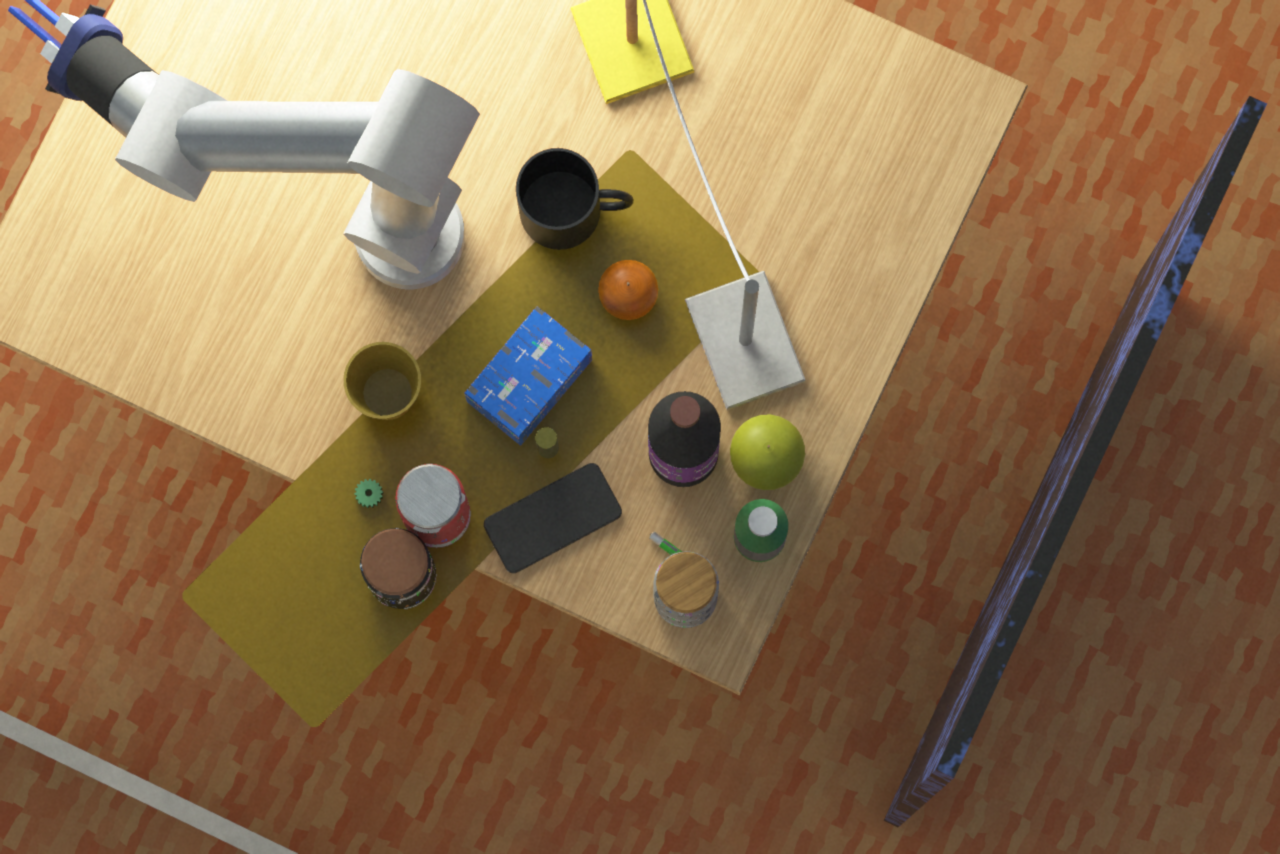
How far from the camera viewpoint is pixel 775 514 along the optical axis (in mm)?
4322

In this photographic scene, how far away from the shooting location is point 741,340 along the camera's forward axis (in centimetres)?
444.5

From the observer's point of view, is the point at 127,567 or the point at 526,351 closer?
the point at 526,351

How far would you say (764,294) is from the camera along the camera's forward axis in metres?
4.478

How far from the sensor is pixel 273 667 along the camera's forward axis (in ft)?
14.553

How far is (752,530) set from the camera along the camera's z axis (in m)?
4.319

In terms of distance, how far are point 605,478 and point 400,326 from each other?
27.9 centimetres

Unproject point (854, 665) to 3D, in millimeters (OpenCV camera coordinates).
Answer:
(265, 295, 5112)

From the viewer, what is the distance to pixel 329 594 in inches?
175.08

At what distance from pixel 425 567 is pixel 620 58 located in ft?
2.029

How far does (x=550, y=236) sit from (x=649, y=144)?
0.570 feet

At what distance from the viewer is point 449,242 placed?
4468mm

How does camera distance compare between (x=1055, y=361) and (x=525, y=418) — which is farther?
(x=1055, y=361)

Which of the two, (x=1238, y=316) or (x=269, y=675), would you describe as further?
(x=1238, y=316)

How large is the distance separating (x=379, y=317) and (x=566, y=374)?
0.227m

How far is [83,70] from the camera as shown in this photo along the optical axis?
4.151 m

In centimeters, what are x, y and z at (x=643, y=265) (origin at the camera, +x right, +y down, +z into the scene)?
(0.4, -17.4, 445.4)
